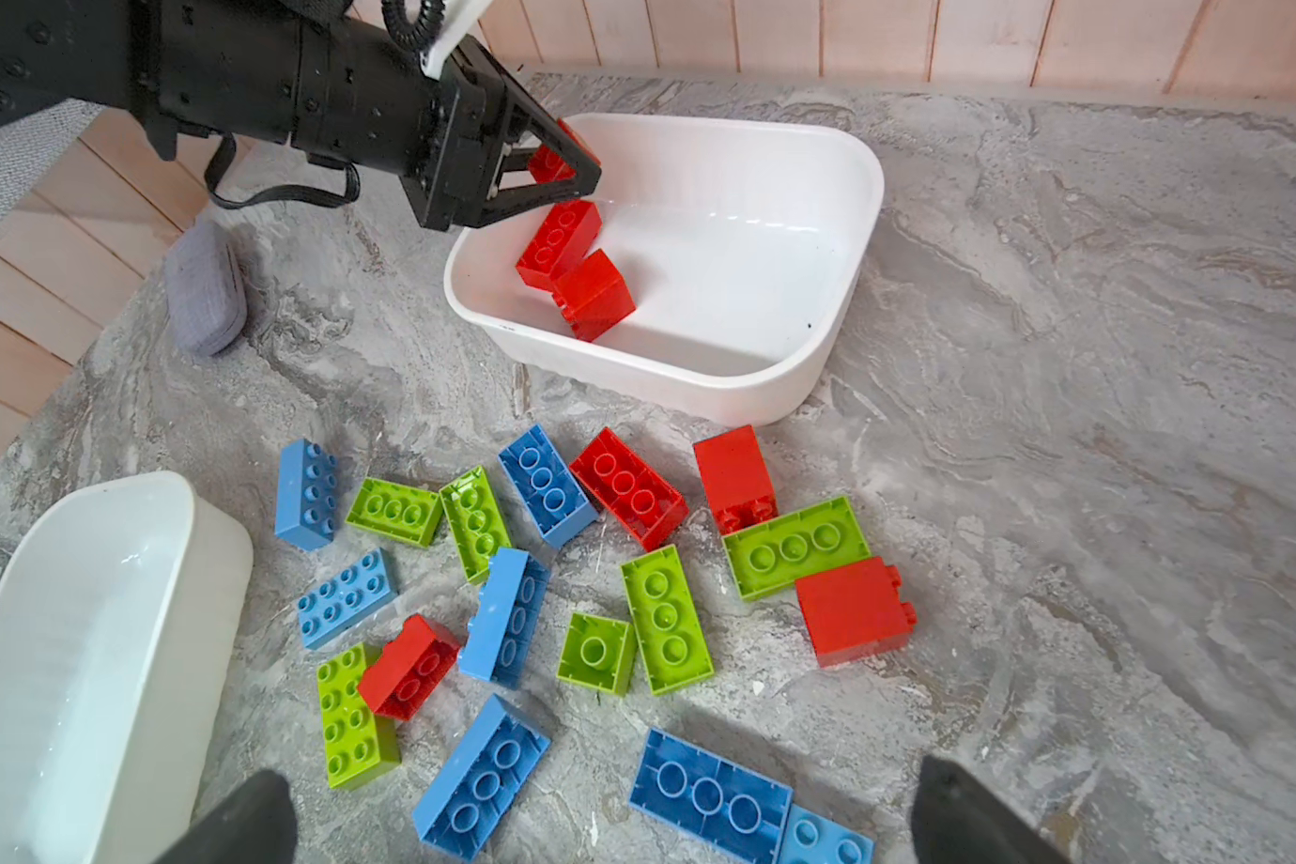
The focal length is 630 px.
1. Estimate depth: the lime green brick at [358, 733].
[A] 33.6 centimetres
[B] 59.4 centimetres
A
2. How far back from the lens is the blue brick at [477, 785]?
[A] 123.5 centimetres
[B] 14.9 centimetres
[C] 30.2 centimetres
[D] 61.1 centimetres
C
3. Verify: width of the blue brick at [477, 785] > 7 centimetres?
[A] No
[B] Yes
A
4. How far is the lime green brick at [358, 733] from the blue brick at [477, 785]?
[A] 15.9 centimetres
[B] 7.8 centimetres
B
